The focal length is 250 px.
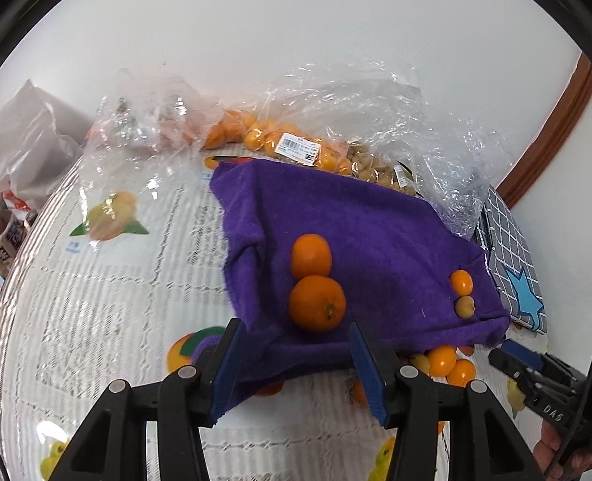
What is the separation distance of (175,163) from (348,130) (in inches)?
10.39

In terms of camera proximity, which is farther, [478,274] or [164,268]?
[478,274]

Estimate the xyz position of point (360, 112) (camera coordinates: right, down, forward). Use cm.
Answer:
(10.5, -21.3, 35.9)

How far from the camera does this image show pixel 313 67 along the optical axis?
324 mm

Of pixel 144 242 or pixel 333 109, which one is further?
pixel 333 109

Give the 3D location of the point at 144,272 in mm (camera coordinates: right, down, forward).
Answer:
(-124, 24, 174)

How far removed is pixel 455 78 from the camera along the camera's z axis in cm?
33.2

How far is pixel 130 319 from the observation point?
0.146 meters

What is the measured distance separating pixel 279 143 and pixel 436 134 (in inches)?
9.82

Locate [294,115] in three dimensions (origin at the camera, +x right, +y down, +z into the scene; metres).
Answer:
(-0.002, -0.193, 0.345)

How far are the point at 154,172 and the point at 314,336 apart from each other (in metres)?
0.230

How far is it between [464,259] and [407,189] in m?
0.143

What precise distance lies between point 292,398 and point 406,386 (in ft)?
0.365

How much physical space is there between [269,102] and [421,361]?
0.381 metres

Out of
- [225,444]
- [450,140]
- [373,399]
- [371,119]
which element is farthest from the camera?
[371,119]

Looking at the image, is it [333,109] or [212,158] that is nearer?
[212,158]

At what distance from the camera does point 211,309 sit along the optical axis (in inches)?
6.89

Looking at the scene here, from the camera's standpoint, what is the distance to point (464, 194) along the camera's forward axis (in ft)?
1.097

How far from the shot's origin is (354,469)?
0.117 m

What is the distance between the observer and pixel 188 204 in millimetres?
239

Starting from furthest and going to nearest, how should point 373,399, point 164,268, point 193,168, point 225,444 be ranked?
point 193,168 > point 164,268 > point 225,444 > point 373,399

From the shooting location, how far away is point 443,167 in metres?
0.343

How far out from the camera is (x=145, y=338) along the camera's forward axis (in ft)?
0.463
